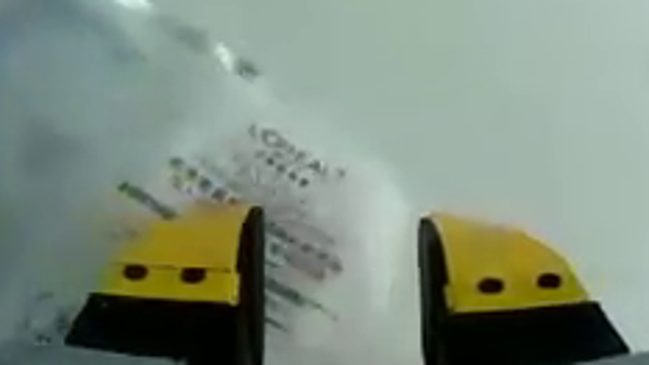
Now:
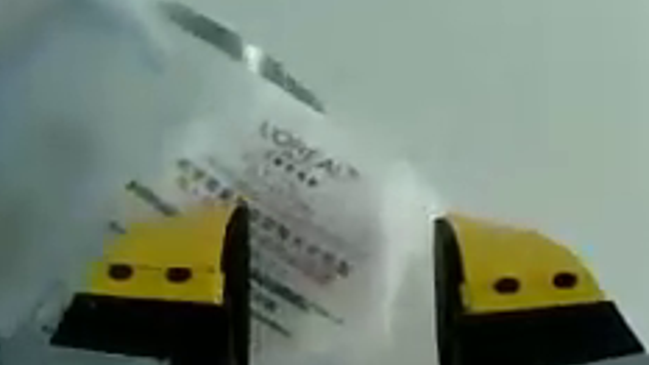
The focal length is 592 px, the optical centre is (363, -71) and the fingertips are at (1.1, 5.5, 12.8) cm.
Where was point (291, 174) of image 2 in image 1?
[282, 174]
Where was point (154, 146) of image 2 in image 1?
[145, 145]
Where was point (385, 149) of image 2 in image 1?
[362, 152]
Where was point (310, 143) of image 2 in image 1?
[299, 145]
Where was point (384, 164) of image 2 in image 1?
[367, 167]
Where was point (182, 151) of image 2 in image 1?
[173, 151]
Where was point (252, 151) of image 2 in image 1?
[242, 152]
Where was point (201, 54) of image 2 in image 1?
[180, 55]
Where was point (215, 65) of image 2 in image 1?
[196, 66]
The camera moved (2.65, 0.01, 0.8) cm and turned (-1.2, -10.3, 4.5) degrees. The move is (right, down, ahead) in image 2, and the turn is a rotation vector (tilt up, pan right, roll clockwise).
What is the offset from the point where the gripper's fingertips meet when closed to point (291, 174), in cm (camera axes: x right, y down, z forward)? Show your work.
Same point in image 1: (282, 174)
Lens distortion: significant, but it mostly cancels in the depth
Corrected for the turn = (282, 174) rotated by (1.2, 10.3, -4.5) degrees = (408, 160)
Disparity in x = 408 - 291 = 117 px
Pixels from centre = 408 - 363 = 45 px
Depth = (focal length × move right - pixels from centre × move ahead) / disparity = (592 × 2.65 - 45 × 0.8) / 117 = (1568.8 - 36) / 117 = 1532.8 / 117 = 13.1 cm
Right of the camera ≈ -1.7 cm
Down from the camera ≈ 5.8 cm
From the fingertips = (right, down, depth) - fingertips = (-1.7, 5.8, 13.1) - (1.1, 5.5, 12.8) = (-2.8, 0.3, 0.3) cm
Between the fingers? maybe
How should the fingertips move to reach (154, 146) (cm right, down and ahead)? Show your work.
Same point in image 1: (145, 145)
Lens distortion: significant, but it mostly cancels in the depth
Corrected for the turn = (145, 145) rotated by (1.2, 10.3, -4.5) degrees = (276, 133)
Disparity in x = 276 - 154 = 122 px
Pixels from centre = 276 - 363 = -87 px
Depth = (focal length × move right - pixels from centre × move ahead) / disparity = (592 × 2.65 - (-87) × 0.8) / 122 = (1568.8 - (-69.6)) / 122 = 1638.4 / 122 = 13.4 cm
Right of the camera ≈ -5.2 cm
Down from the camera ≈ 5.4 cm
From the fingertips = (right, down, depth) - fingertips = (-5.2, 5.4, 13.4) - (1.1, 5.5, 12.8) = (-6.3, -0.1, 0.6) cm
Between the fingers? no
